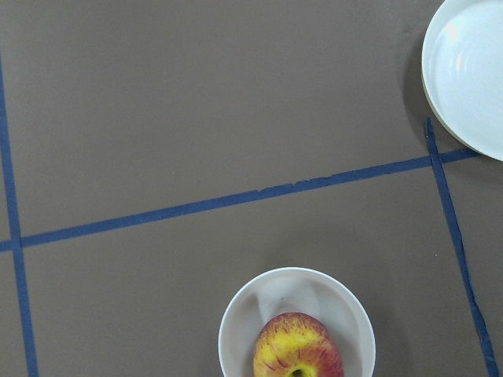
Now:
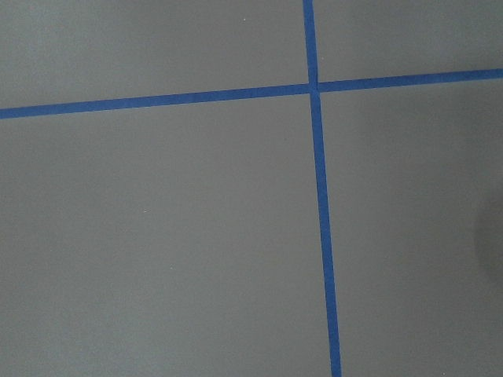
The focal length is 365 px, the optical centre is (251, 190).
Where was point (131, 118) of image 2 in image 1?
out of view
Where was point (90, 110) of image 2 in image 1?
out of view
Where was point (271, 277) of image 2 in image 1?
out of view
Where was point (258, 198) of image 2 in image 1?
out of view
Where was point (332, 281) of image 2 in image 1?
out of view
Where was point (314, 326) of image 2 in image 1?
out of view
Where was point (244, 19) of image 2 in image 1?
out of view
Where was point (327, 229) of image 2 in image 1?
out of view
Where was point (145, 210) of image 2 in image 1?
out of view
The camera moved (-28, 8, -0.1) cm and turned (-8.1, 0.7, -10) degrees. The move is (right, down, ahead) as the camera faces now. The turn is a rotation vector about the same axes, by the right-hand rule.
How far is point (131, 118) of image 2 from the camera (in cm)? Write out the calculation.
Same point in image 1: out of view, so can't triangulate
Estimated depth ≈ 36.2 cm
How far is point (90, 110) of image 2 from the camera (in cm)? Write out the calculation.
Same point in image 1: out of view, so can't triangulate
Estimated depth ≈ 36.3 cm
